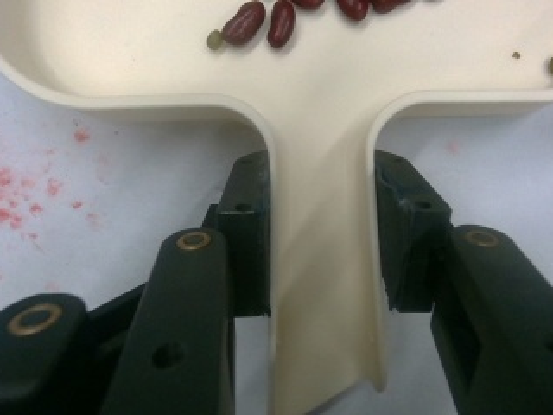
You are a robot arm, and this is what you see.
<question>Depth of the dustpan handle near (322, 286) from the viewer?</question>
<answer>Estimated at 3.8 inches.</answer>
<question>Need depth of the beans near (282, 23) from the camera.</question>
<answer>4.0 inches, roughly.</answer>
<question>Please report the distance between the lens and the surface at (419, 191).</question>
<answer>2.7 inches, roughly.</answer>
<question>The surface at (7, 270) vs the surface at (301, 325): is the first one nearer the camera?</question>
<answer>No.</answer>
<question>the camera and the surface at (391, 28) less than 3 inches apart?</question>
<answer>No.</answer>
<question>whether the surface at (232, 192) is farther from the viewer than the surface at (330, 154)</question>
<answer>No.</answer>
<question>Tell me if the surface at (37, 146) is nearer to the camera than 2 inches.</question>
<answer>No.</answer>
